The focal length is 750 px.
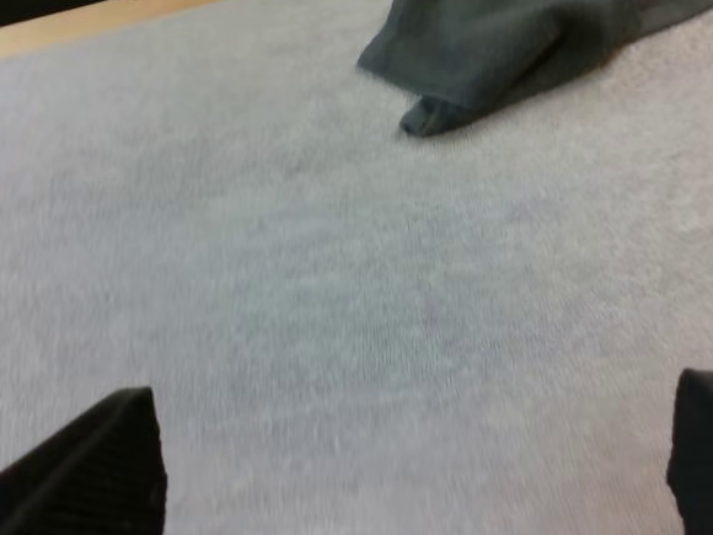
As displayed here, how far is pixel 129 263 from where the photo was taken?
1.668 ft

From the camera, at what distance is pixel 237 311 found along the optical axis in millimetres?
464

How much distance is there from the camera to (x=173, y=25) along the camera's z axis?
615mm

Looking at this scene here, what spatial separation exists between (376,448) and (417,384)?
0.133ft

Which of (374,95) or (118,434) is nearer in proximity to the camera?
(118,434)

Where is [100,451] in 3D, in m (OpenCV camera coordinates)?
(-0.030, 0.022, 0.089)

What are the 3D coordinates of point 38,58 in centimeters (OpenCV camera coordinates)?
(-26.9, -17.7, 64.6)

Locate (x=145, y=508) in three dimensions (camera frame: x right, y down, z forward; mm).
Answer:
(-27, 31, 99)

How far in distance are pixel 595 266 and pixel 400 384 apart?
12.5 centimetres

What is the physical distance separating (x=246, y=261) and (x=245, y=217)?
0.04 metres

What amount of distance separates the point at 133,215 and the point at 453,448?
28.2 cm

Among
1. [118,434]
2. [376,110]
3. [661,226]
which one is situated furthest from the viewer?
[376,110]

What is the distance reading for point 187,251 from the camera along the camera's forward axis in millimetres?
499

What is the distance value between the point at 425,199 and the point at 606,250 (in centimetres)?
11.3

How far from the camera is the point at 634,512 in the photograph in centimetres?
34.3

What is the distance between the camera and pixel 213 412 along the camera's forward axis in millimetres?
434

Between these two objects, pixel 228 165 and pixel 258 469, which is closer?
pixel 258 469

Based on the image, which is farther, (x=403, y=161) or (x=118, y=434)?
(x=403, y=161)

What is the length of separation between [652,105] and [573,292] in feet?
0.43

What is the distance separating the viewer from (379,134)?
1.637 ft

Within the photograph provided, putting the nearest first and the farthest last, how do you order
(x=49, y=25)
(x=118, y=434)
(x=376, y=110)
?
(x=118, y=434) → (x=376, y=110) → (x=49, y=25)

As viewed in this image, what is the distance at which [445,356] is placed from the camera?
0.41 meters

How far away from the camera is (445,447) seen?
1.261ft
